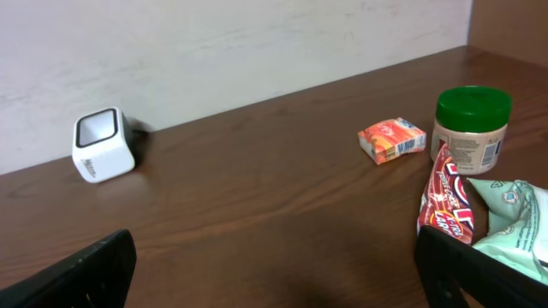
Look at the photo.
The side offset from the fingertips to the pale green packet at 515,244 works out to 184 mm to the right.
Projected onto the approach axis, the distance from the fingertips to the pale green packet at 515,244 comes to 91 mm.
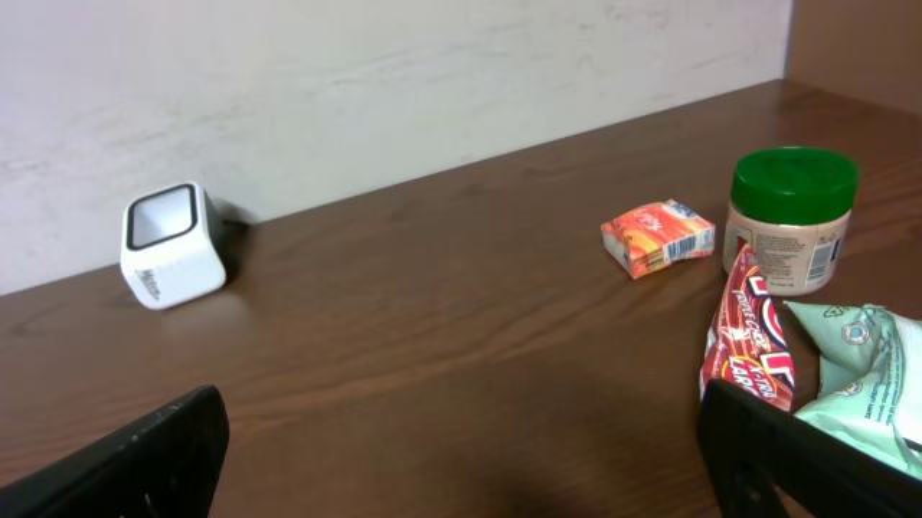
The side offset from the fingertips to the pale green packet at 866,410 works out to 185 mm to the right.
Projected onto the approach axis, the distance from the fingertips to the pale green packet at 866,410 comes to 91 mm.
